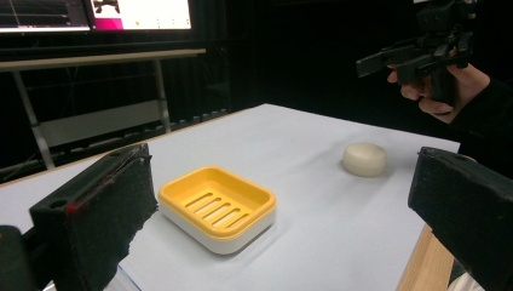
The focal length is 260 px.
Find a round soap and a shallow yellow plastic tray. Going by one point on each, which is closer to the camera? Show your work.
Round soap: at (364, 159), depth ≈ 40.0 cm
Shallow yellow plastic tray: at (222, 207), depth ≈ 33.1 cm
Comparison: 33.1 < 40.0
Closer: shallow yellow plastic tray
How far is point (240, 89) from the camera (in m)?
1.330
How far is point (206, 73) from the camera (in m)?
2.444
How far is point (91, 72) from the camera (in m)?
1.799
